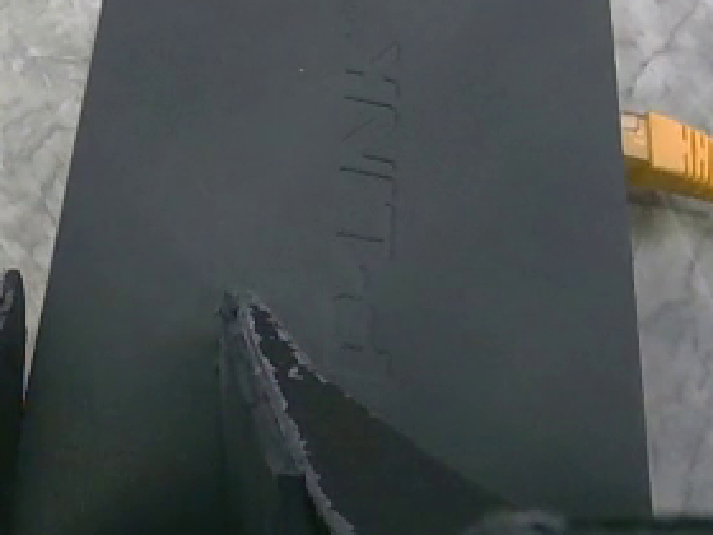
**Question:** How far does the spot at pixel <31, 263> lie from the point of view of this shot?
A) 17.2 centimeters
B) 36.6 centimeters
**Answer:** A) 17.2 centimeters

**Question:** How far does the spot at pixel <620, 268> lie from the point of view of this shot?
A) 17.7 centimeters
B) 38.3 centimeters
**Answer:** A) 17.7 centimeters

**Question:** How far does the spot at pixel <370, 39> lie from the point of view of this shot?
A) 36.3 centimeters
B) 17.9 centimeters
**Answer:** B) 17.9 centimeters

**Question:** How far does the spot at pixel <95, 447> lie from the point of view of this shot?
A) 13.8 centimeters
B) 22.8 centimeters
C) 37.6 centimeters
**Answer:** A) 13.8 centimeters

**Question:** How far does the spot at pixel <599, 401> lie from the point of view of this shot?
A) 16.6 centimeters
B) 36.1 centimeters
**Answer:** A) 16.6 centimeters

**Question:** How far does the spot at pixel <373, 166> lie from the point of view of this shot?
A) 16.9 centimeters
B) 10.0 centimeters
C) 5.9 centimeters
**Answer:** A) 16.9 centimeters

